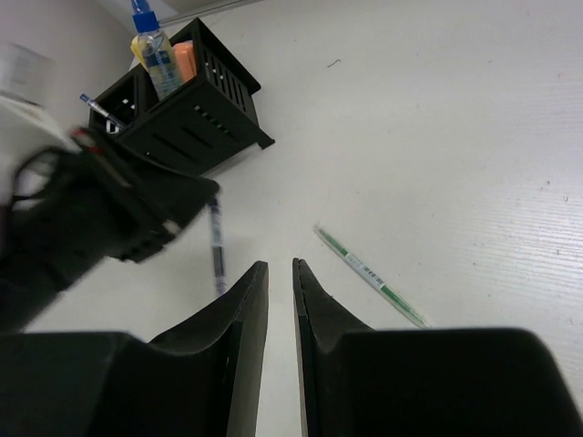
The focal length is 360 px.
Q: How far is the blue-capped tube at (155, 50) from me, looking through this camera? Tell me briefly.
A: The camera is 0.370 m from the blue-capped tube at (155, 50).
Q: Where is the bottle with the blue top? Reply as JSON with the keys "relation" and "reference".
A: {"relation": "in", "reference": "black slotted container"}
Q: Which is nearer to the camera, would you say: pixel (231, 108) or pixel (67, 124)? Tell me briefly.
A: Pixel (231, 108) is closest.
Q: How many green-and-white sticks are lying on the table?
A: Just one
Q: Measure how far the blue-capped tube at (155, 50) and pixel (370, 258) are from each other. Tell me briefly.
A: Estimated: 0.306 m.
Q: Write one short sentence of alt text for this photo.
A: Dark gripper jaws hover over a pale tabletop with a few stationery-like items and a blurry black device at the left.
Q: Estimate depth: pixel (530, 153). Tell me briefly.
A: Roughly 0.310 m from the viewpoint.
